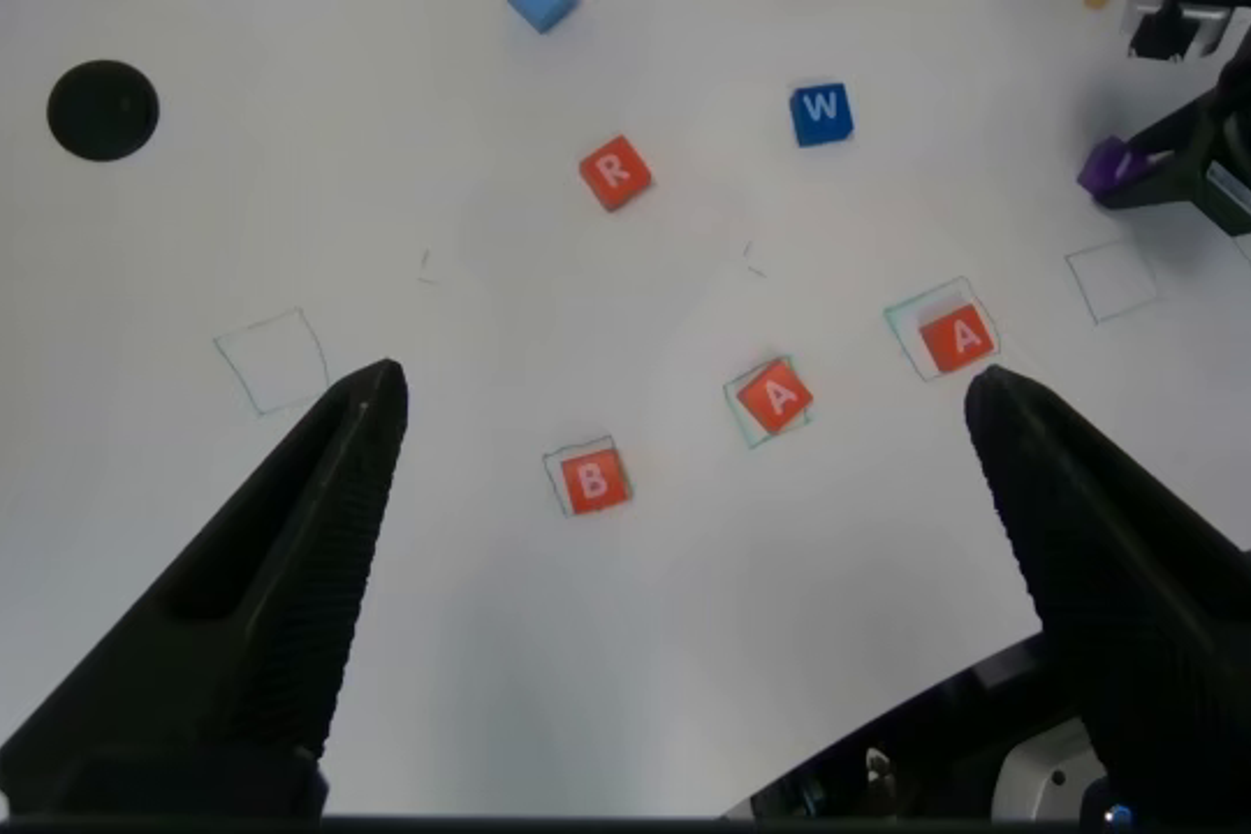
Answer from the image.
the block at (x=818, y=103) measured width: 0.03 metres.
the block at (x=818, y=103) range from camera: 0.43 metres.
